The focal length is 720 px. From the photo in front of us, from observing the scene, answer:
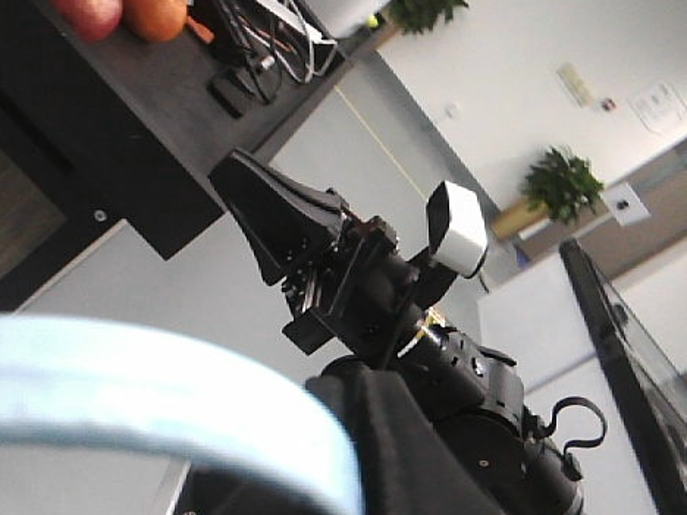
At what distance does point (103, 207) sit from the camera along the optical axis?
0.871 meters

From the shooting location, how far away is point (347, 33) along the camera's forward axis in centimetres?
230.0

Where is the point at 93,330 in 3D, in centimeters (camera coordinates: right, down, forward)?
(-2.6, 0.8, 7.7)

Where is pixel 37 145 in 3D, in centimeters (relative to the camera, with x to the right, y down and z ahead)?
(-35.5, -13.0, 84.8)

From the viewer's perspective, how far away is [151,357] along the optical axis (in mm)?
78

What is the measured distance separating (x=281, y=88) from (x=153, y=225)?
30.03 inches

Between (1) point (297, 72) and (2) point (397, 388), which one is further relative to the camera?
(1) point (297, 72)

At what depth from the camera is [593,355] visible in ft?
8.207

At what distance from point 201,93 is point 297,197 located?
0.798 metres

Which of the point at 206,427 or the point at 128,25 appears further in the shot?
the point at 128,25

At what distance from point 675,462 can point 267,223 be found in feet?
5.977

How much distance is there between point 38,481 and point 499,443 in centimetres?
122.3

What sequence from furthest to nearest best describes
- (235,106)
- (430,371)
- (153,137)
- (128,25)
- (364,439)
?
(235,106) > (128,25) > (153,137) > (430,371) > (364,439)

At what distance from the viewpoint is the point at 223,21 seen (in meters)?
1.348

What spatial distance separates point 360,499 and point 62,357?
3.9 cm

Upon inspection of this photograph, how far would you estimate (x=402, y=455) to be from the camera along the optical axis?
0.293 feet

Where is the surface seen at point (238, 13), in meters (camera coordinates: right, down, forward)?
(-0.226, -0.526, 1.562)

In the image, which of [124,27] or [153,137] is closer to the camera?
[153,137]

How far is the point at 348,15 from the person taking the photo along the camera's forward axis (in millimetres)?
2231

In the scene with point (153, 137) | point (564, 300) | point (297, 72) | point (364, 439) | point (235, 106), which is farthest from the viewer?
point (564, 300)

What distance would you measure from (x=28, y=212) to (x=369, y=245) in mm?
625

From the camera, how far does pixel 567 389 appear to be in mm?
2469

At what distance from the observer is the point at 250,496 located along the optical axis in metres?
0.082
